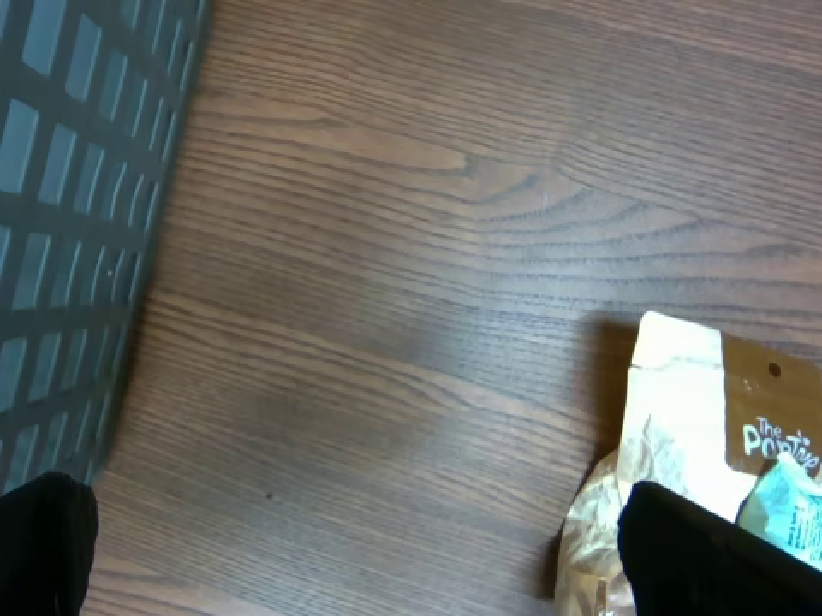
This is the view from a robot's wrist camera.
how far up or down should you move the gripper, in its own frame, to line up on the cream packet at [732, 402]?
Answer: The gripper should go 79 mm down.
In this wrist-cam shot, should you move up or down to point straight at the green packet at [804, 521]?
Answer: In the picture, down.
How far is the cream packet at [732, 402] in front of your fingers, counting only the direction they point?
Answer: That'd be 140 mm.
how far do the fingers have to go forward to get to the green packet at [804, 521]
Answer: The green packet at [804, 521]: 101 mm.
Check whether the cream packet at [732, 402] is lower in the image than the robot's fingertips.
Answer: No.
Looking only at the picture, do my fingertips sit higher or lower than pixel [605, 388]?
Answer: In the picture, the fingertips appear lower than pixel [605, 388].
